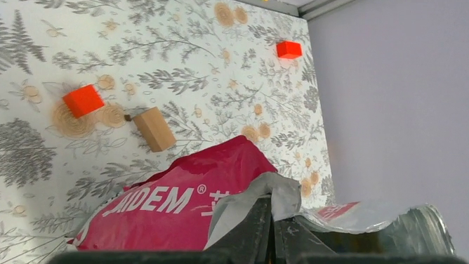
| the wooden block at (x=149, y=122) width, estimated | 3.3 centimetres |
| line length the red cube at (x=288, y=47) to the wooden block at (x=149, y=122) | 33.5 centimetres |
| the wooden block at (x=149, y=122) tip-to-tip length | 5.1 centimetres |
